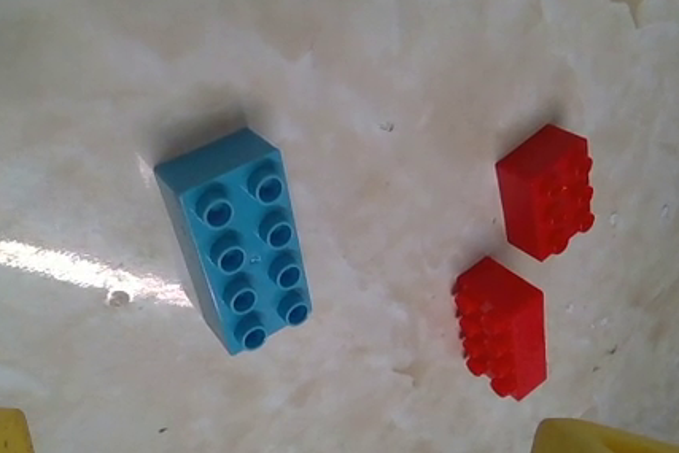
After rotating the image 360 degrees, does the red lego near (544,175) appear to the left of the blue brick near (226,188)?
no
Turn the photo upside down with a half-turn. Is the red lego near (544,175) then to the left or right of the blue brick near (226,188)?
left
